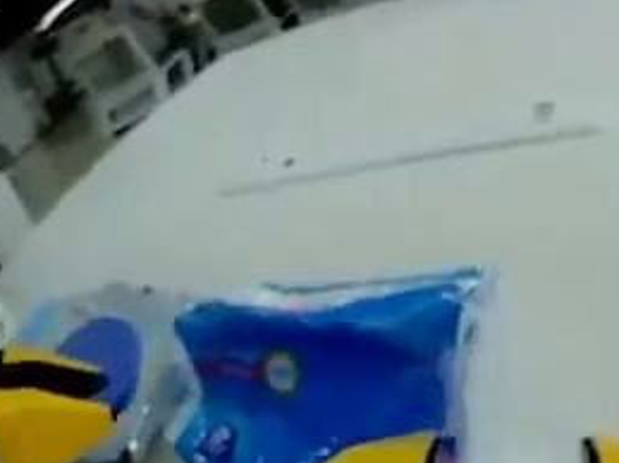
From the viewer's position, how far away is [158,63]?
8.406ft

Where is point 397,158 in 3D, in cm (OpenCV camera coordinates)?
(5.8, -4.8, 33.1)

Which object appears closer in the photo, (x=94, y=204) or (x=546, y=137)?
(x=546, y=137)

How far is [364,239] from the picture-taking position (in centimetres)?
27.7

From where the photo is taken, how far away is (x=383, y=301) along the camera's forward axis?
188 mm

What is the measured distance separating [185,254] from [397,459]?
0.963 feet

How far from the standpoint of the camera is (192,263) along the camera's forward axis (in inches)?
13.76

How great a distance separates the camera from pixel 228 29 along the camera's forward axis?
9.139 ft

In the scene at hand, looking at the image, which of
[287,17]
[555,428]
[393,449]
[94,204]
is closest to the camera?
[393,449]

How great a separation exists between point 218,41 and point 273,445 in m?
2.996

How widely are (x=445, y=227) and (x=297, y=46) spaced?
0.636m

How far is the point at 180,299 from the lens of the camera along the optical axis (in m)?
0.292

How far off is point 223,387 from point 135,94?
2722 millimetres

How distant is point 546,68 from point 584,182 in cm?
17.0

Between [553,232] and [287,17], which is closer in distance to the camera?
[553,232]

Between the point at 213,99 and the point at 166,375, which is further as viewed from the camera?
the point at 213,99

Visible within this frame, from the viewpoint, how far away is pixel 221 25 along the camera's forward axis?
277.9 cm

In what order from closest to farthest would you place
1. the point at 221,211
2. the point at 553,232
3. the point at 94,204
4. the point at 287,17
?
the point at 553,232 < the point at 221,211 < the point at 94,204 < the point at 287,17

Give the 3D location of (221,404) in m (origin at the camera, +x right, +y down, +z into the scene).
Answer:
(-0.042, 0.072, 0.209)

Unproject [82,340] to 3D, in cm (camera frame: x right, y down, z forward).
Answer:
(-15.7, 6.9, 30.9)

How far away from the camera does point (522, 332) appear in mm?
178

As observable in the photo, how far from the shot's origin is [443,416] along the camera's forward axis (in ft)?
0.486

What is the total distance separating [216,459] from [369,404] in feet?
0.245
